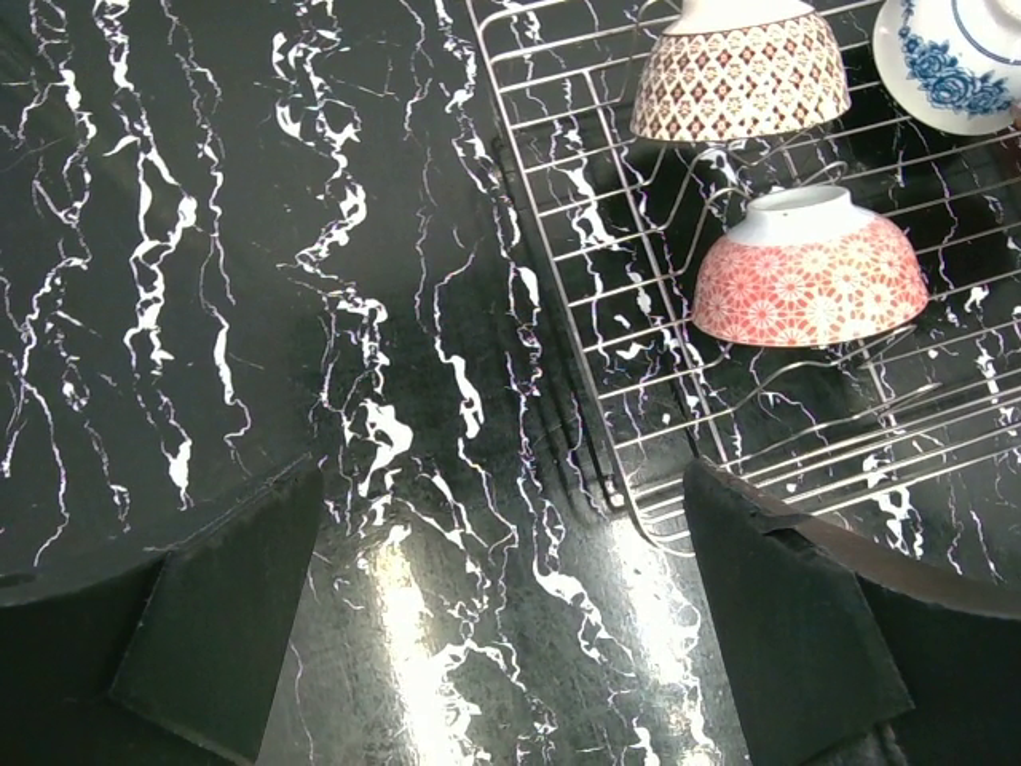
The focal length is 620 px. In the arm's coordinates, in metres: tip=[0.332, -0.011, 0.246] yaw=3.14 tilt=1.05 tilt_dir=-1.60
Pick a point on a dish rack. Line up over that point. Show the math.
Dish rack: at (849, 426)
Spot straight below the gripper: (488, 492)
Offset right in the image: about 0.233 m
Offset up in the image: about 0.044 m
Image right, in the arm's axes = (cos(yaw), sin(yaw)) = (cos(3.14), sin(3.14)) = (-1.000, 0.002)
Image up, in the arm's axes = (-sin(yaw), cos(yaw)) = (-0.002, -1.000)
Move = offset right * image right + offset up * image up = 0.233 * (-1.000, 0.002) + 0.044 * (-0.002, -1.000) = (-0.233, -0.044) m
Target = tip + move = (0.332, -0.011) + (-0.233, -0.044) = (0.099, -0.055) m
Length of the move = sqrt((-0.233)^2 + (-0.044)^2) = 0.237 m
Lined up before moving (within 0.02 m)? 0.237 >= 0.02, so no
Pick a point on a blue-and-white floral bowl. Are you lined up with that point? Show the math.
Blue-and-white floral bowl: at (948, 55)
Spot straight below the gripper: (488, 492)
Offset right in the image: about 0.275 m
Offset up in the image: about 0.264 m
Image right, in the arm's axes = (cos(yaw), sin(yaw)) = (cos(3.14), sin(3.14)) = (-1.000, 0.002)
Image up, in the arm's axes = (-sin(yaw), cos(yaw)) = (-0.002, -1.000)
Move = offset right * image right + offset up * image up = 0.275 * (-1.000, 0.002) + 0.264 * (-0.002, -1.000) = (-0.276, -0.263) m
Target = tip + move = (0.332, -0.011) + (-0.276, -0.263) = (0.056, -0.274) m
Length of the move = sqrt((-0.276)^2 + (-0.263)^2) = 0.381 m
Lined up (within 0.02 m)? 0.381 >= 0.02, so no
